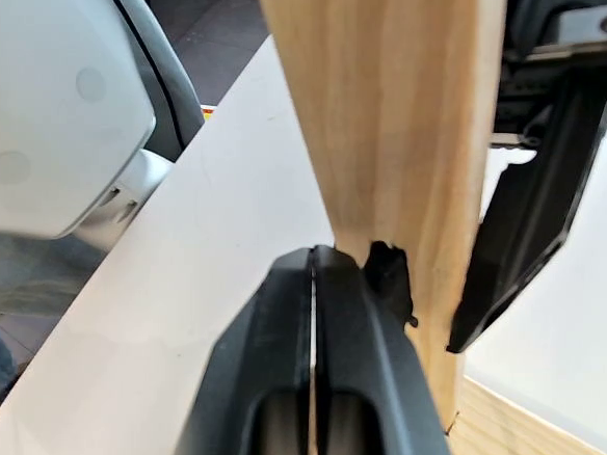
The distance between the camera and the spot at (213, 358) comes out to 0.063 m.
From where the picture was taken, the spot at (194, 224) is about 0.272 m away.
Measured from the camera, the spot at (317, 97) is 0.073 m away.
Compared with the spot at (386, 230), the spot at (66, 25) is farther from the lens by 0.093 m.
